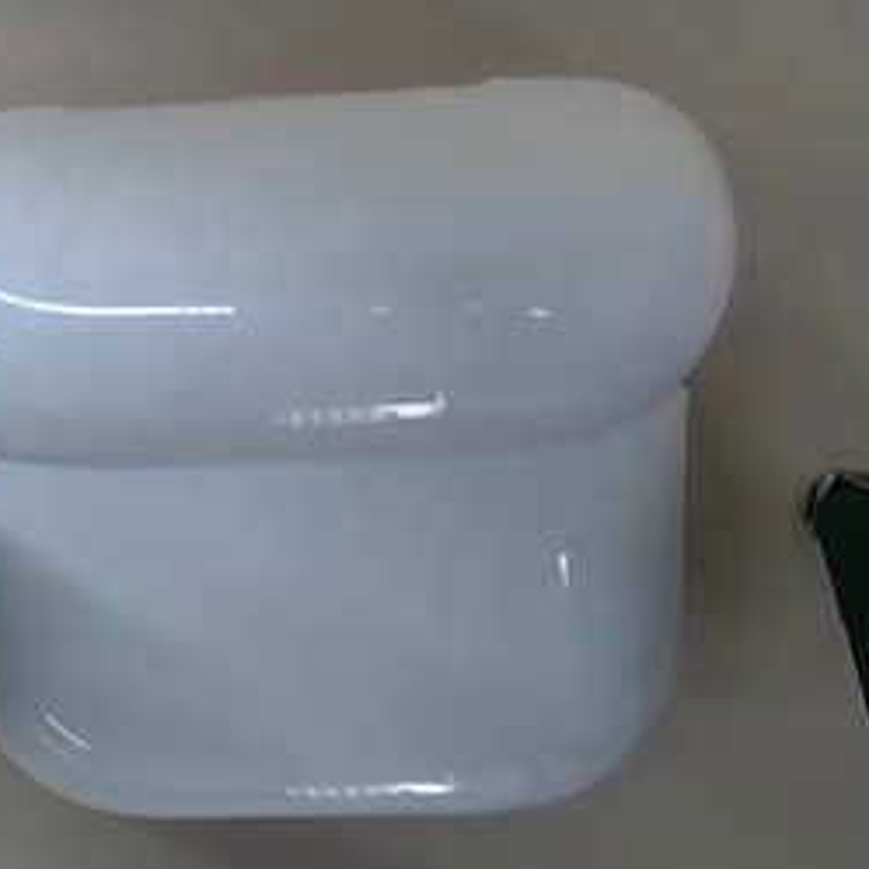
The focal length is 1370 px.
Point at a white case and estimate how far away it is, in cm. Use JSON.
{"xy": [305, 451], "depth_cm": 8.2}
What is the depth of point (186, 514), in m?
0.09
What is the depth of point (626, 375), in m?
0.08
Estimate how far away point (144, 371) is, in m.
0.08
